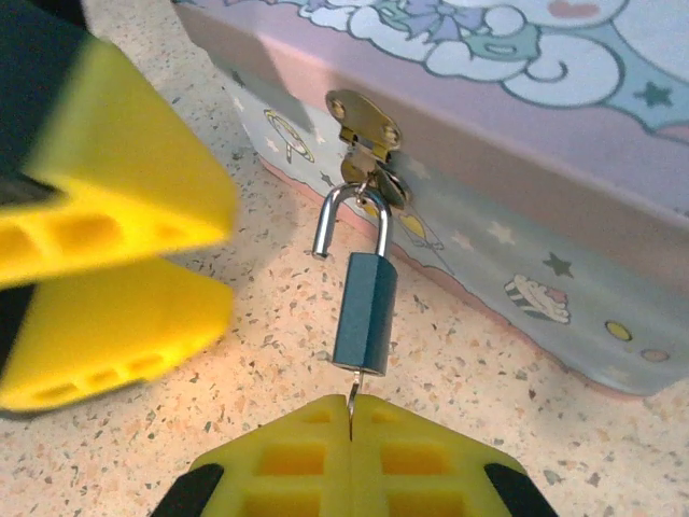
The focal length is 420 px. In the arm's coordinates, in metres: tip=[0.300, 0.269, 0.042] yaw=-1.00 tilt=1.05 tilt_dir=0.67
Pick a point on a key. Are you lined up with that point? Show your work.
Key: at (352, 401)
Spot straight below the gripper: (371, 445)
Gap right in the picture ≈ 0.001 m
Gap up in the picture ≈ 0.002 m
Picture right, in the arm's axes = (cos(yaw), sin(yaw)) = (cos(-1.00), sin(-1.00)) = (0.540, -0.841)
Picture up, in the arm's axes = (-sin(yaw), cos(yaw)) = (0.841, 0.540)
Move = gap right · picture right + gap up · picture up = 0.001 · (0.540, -0.841) + 0.002 · (0.841, 0.540) = (0.002, 0.000) m
Target = tip + move = (0.300, 0.269) + (0.002, 0.000) = (0.302, 0.269) m
Length of the move = √(0.002² + 0.000²) = 0.002 m
Lined up (within 0.02 m)? 0.002 < 0.02, so yes
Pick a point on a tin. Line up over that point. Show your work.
Tin: at (539, 162)
Spot straight below the gripper: (371, 445)
Gap right in the picture ≈ 0.038 m
Gap up in the picture ≈ 0.029 m
Picture right, in the arm's axes = (cos(yaw), sin(yaw)) = (cos(-1.00), sin(-1.00)) = (0.540, -0.841)
Picture up, in the arm's axes = (-sin(yaw), cos(yaw)) = (0.841, 0.540)
Move = gap right · picture right + gap up · picture up = 0.038 · (0.540, -0.841) + 0.029 · (0.841, 0.540) = (0.045, -0.016) m
Target = tip + move = (0.300, 0.269) + (0.045, -0.016) = (0.345, 0.253) m
Length of the move = √(0.045² + (-0.016)²) = 0.048 m
Lined up to begin with (within 0.02 m)? 0.048 ≥ 0.02, so no
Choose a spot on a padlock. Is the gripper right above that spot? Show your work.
Padlock: at (365, 312)
Spot straight below the gripper: (371, 445)
Gap right in the picture ≈ 0.005 m
Gap up in the picture ≈ 0.019 m
Picture right, in the arm's axes = (cos(yaw), sin(yaw)) = (cos(-1.00), sin(-1.00)) = (0.540, -0.841)
Picture up, in the arm's axes = (-sin(yaw), cos(yaw)) = (0.841, 0.540)
Move = gap right · picture right + gap up · picture up = 0.005 · (0.540, -0.841) + 0.019 · (0.841, 0.540) = (0.019, 0.006) m
Target = tip + move = (0.300, 0.269) + (0.019, 0.006) = (0.319, 0.275) m
Length of the move = √(0.019² + 0.006²) = 0.01992 m
Lined up (within 0.02 m)? 0.01992 < 0.02, so yes
